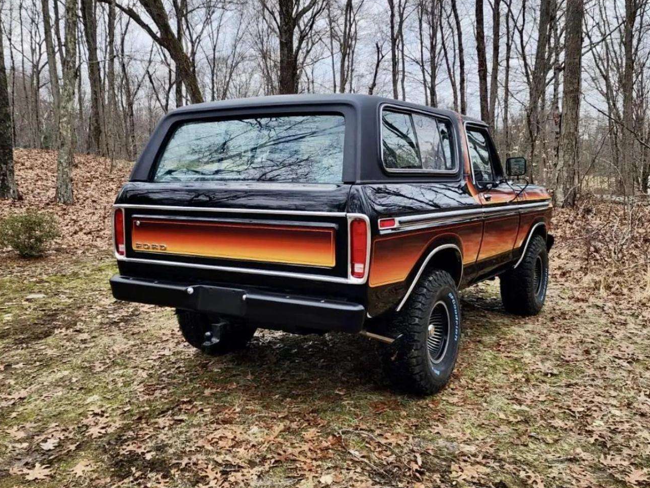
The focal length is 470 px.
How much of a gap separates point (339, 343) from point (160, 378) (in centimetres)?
161

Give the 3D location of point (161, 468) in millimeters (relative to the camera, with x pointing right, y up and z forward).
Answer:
(-889, -1223, 2567)

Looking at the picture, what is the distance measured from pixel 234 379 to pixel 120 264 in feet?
4.01

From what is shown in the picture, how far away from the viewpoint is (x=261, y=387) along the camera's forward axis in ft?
11.6

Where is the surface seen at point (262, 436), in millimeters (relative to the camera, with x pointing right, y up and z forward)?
(-381, -1169, 2880)

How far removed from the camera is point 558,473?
8.58 ft

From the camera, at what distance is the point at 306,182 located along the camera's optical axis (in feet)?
9.45

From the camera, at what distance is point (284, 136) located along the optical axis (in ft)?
10.2

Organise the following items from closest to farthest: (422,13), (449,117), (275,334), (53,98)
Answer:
(449,117) < (275,334) < (53,98) < (422,13)

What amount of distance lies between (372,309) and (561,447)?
1421mm

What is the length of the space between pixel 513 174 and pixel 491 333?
5.38ft

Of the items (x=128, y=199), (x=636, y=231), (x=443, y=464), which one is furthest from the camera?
(x=636, y=231)

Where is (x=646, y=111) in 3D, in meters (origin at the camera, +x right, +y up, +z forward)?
(13.95, 5.76, 20.76)

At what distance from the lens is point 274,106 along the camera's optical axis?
3150mm

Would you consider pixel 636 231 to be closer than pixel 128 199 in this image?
No

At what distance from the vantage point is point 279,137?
3115mm

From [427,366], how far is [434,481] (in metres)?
0.85

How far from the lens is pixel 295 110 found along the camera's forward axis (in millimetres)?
3093

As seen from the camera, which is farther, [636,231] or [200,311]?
[636,231]

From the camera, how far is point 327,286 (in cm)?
267

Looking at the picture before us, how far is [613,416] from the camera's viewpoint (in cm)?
323

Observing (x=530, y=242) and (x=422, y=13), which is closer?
(x=530, y=242)

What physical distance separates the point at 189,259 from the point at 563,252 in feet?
24.5
